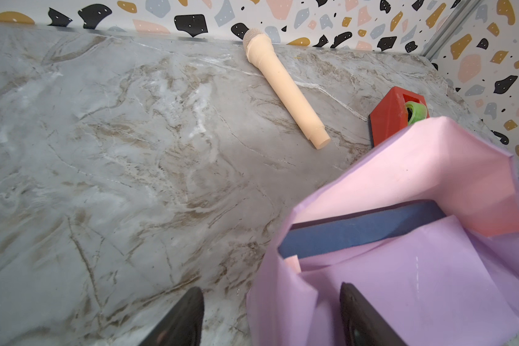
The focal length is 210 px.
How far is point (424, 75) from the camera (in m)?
0.532
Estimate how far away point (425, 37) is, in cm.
58.9
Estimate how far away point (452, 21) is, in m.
0.556
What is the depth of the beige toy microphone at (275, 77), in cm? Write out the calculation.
True span ≈ 23.1 cm
Edge pixels: (247, 31), (320, 148)
Span in pixels = √((320 − 247)² + (148 − 31)²) = 138 px
Depth = focal length × true span / span in pixels = 210 × 23.1 / 138 = 35.2 cm
